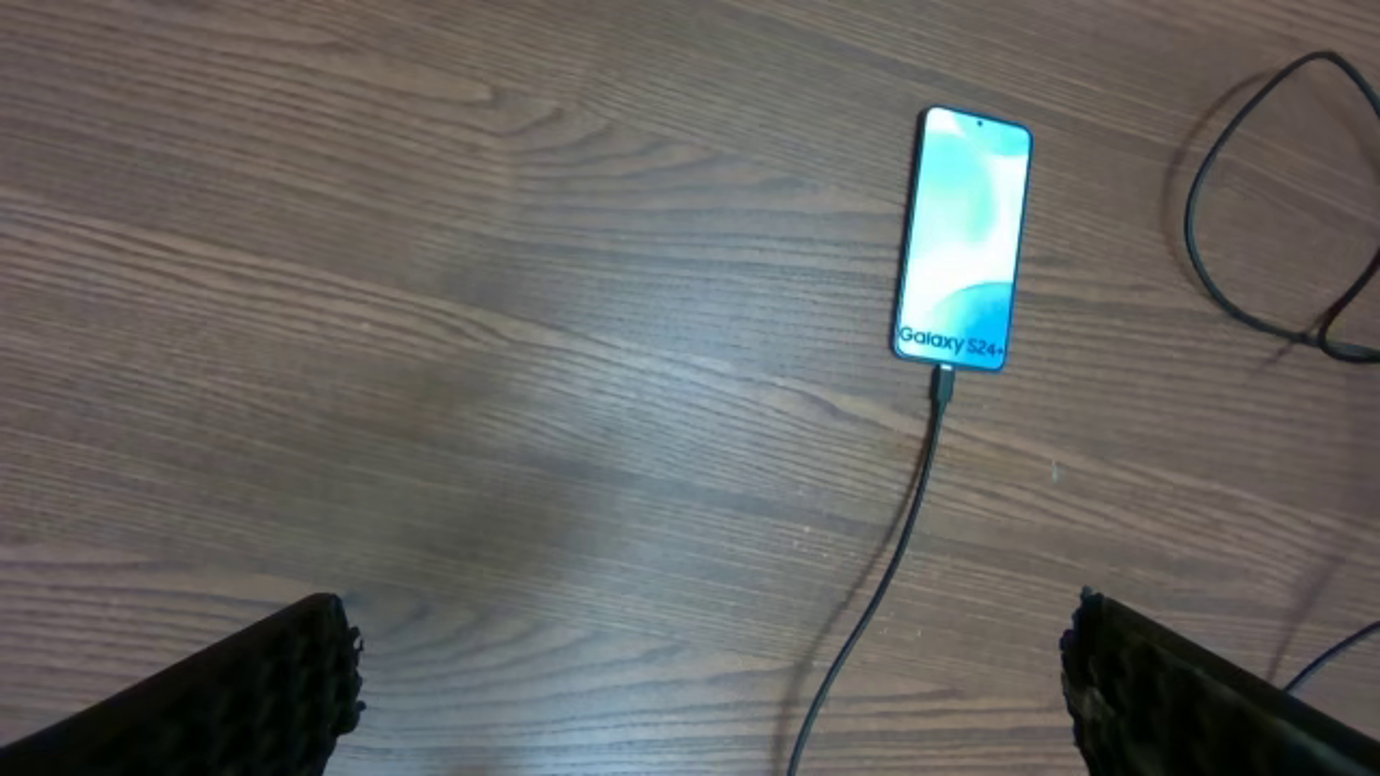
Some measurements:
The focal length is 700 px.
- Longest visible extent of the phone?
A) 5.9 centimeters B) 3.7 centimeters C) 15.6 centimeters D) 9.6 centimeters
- C) 15.6 centimeters
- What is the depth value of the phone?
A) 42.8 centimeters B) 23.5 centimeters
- A) 42.8 centimeters
